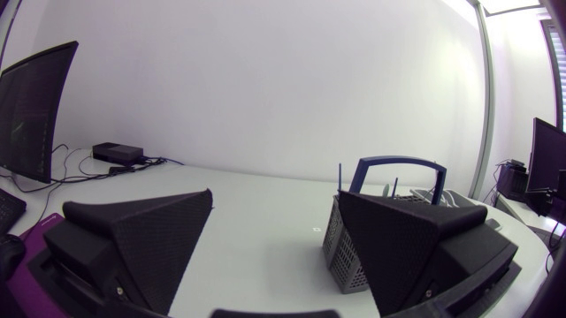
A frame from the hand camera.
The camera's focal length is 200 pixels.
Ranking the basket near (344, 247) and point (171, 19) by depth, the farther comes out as point (171, 19).
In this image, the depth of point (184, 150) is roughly 31 in.
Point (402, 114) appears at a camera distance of 31 in.
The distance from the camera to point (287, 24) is 28 in.
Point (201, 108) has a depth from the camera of 30 in.
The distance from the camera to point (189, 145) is 31 in.
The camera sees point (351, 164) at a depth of 32 in.
